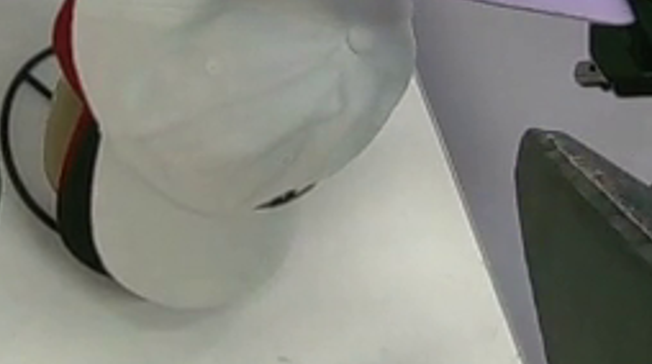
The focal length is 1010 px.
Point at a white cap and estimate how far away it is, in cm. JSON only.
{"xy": [232, 67], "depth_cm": 47.0}
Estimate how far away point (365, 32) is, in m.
0.493
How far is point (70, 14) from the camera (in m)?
0.506
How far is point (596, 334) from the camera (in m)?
0.110
